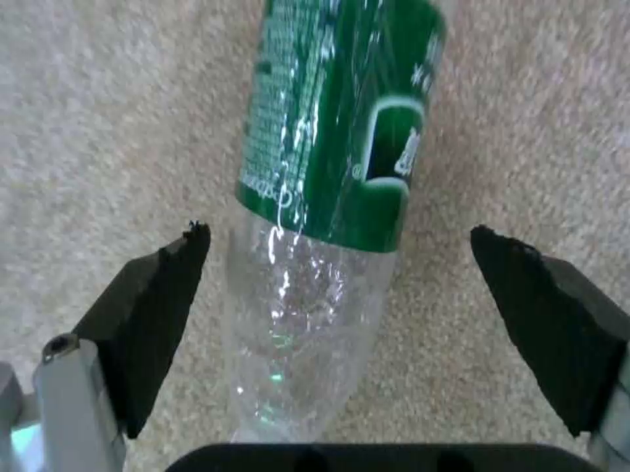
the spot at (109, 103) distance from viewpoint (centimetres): 15
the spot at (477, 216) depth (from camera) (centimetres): 14
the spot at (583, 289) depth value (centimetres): 8
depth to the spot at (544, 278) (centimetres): 9
